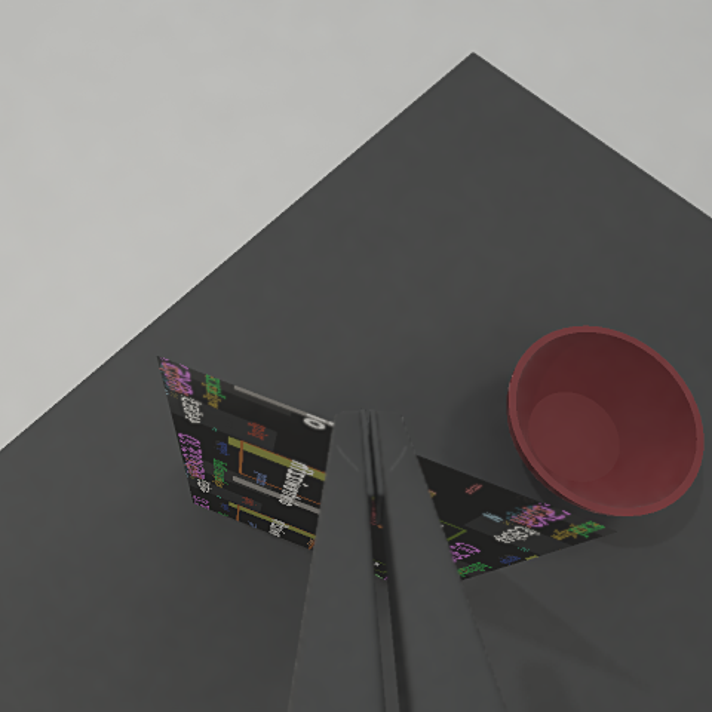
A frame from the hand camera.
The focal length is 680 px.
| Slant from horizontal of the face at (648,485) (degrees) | 60° |
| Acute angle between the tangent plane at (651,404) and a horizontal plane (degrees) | 58° |
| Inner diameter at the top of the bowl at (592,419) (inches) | 3.4 inches |
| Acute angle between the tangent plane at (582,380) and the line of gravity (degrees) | 41° |
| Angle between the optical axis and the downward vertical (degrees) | 26° |
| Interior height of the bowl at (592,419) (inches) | 1.3 inches |
